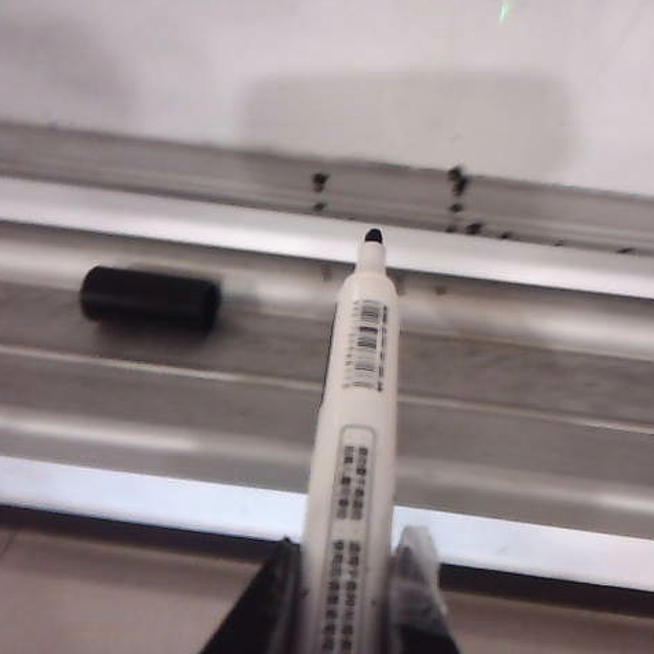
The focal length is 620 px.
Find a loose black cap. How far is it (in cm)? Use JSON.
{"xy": [150, 296], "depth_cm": 16.4}
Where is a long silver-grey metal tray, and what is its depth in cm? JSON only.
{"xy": [524, 393], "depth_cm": 16.1}
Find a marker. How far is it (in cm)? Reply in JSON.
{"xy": [356, 449], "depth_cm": 10.8}
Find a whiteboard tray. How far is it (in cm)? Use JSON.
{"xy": [606, 408], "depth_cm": 15.9}
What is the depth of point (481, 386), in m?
0.162
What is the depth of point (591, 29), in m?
0.136
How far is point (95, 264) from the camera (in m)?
0.178
